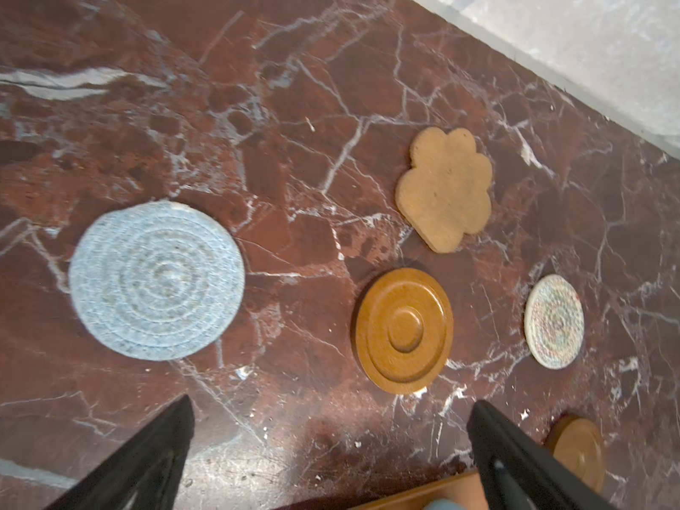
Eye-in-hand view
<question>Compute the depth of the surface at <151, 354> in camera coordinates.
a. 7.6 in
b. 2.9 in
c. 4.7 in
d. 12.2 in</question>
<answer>a.</answer>
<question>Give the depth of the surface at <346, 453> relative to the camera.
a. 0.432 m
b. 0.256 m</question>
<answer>b.</answer>
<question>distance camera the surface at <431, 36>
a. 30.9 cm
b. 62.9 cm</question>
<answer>a.</answer>
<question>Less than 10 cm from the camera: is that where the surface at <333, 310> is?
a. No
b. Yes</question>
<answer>a.</answer>
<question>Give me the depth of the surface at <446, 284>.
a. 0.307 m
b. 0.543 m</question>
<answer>a.</answer>
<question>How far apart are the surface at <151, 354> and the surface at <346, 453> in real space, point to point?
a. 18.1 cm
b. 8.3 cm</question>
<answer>a.</answer>
